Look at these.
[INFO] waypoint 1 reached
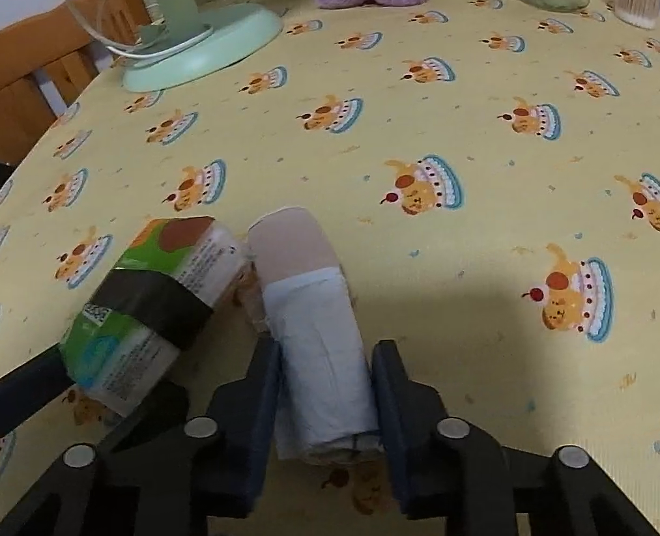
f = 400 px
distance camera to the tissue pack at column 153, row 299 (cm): 12.1
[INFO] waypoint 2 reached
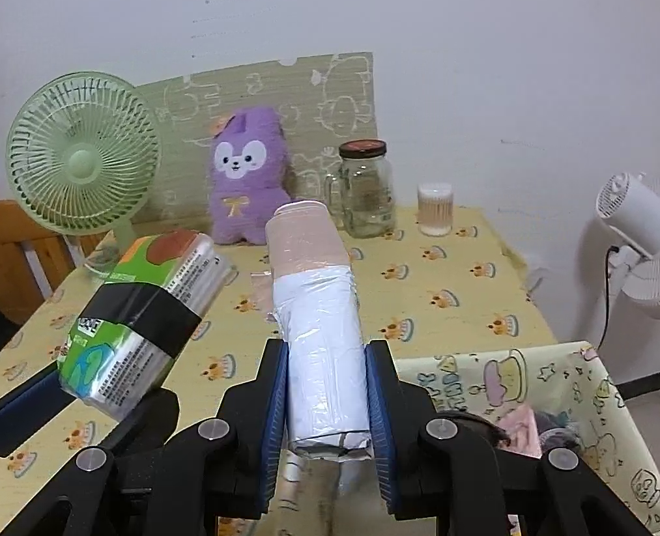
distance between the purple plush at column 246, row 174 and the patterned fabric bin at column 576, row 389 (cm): 53.5
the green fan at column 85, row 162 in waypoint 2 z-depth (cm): 41.2
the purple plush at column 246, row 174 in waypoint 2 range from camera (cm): 60.8
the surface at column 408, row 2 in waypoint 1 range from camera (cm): 33.6
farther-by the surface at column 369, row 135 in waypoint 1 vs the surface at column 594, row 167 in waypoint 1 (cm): 4.1
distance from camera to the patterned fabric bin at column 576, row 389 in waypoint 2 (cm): 23.4
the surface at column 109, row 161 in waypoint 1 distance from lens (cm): 25.1
